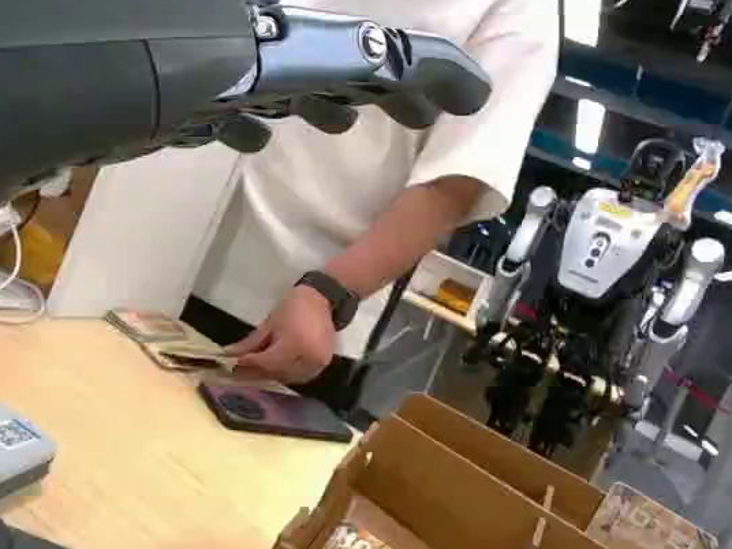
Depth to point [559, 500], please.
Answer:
0.32 m
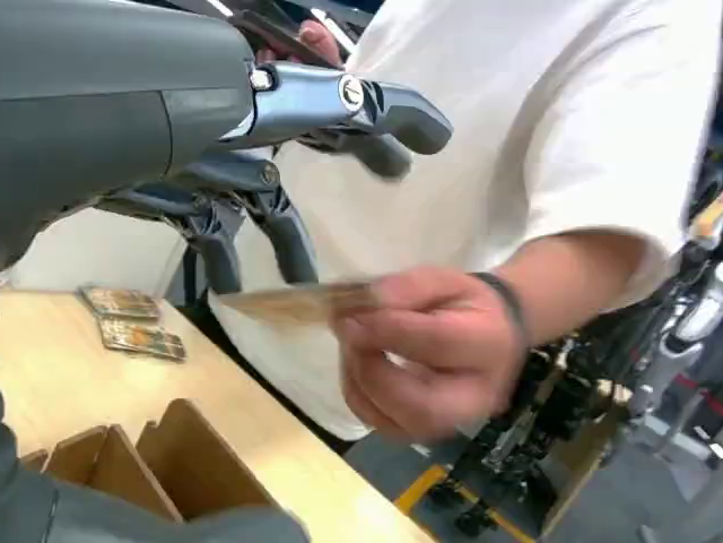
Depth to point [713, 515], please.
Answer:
2.59 m
